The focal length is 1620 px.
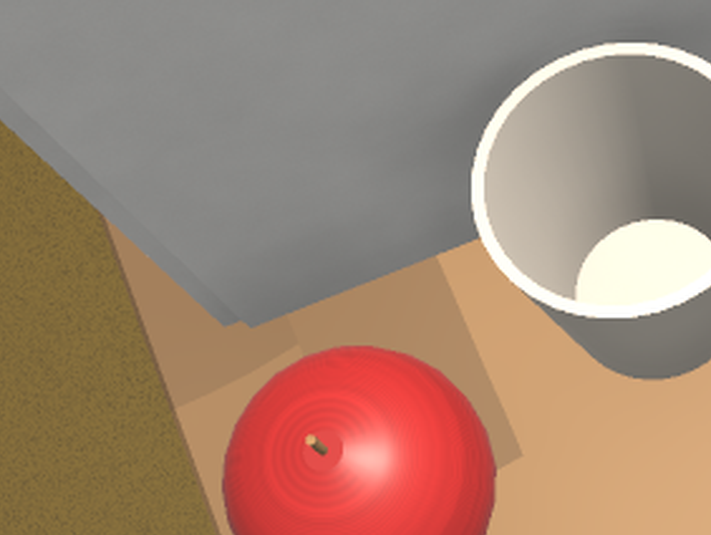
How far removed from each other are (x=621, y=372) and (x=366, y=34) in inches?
5.22

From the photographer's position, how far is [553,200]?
42.6cm

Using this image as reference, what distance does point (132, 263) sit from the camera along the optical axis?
1.640 feet

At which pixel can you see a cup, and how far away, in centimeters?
[629, 203], 44.6 centimeters

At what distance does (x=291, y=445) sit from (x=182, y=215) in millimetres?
65

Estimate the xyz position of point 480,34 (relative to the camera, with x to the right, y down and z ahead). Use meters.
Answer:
(0.029, -0.054, 0.374)

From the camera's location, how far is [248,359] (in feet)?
1.566

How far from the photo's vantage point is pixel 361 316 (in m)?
0.472

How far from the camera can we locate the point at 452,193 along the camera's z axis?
1.446 feet

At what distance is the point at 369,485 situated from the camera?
386mm

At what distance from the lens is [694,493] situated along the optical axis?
428mm

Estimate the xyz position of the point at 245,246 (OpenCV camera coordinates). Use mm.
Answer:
(-29, -6, 434)

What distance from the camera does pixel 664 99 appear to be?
15.73 inches
